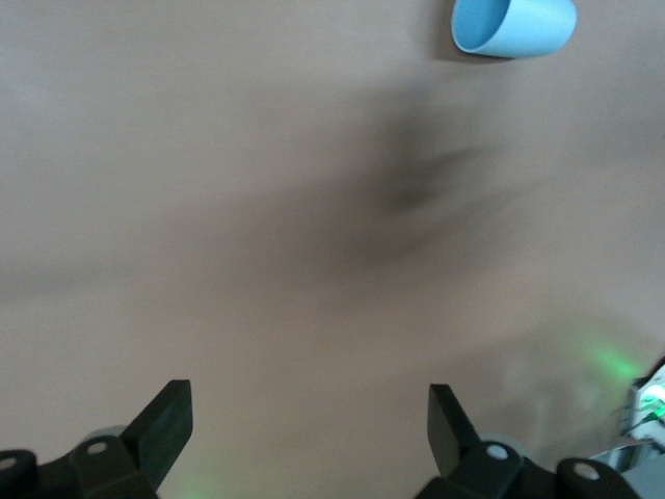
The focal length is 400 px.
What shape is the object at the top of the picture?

Roughly cylindrical

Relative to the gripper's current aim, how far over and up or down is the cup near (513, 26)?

18.1 cm to the right, then 26.0 cm up

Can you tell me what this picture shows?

A light blue cup lies on its side on a plain pale surface, with two black gripper fingers at the bottom and a green-lit device at the right edge.

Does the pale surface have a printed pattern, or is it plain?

Plain, with soft shadows

